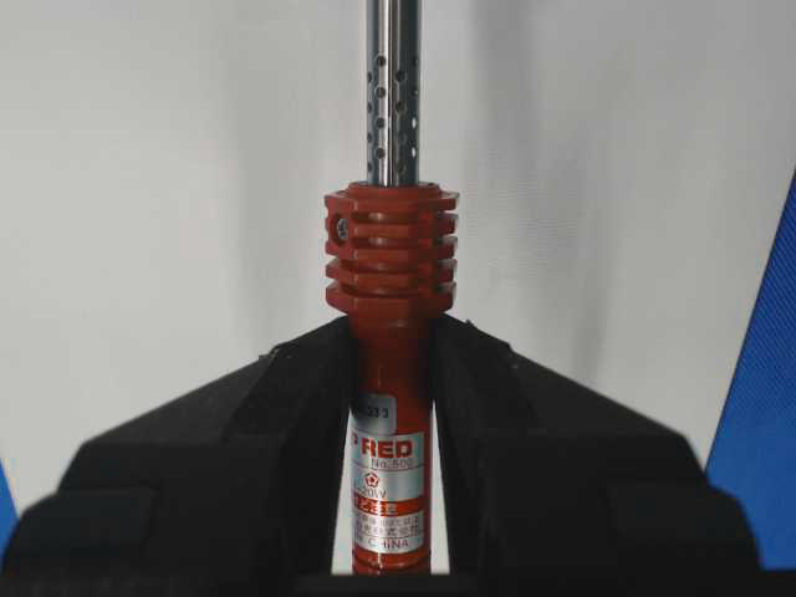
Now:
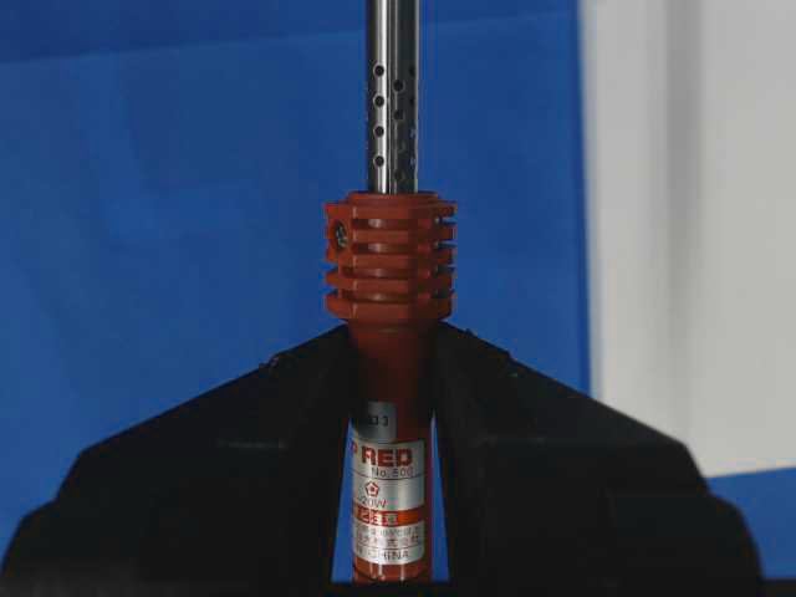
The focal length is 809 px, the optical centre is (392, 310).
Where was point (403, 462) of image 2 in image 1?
moved
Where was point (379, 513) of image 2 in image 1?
moved
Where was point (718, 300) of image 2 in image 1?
hidden
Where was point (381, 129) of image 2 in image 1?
moved
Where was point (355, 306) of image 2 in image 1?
moved
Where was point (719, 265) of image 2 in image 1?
[193, 379]
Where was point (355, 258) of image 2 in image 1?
moved
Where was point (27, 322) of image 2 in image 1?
out of view
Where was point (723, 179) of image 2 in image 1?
[181, 274]
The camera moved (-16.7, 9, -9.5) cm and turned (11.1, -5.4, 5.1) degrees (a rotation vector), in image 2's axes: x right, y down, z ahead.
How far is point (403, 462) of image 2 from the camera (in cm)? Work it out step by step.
In image 1: it moved, so can't triangulate
Depth by eye ≈ 15.3 cm
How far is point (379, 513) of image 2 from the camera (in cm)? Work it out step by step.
In image 1: it moved, so can't triangulate
Depth by eye ≈ 15.4 cm
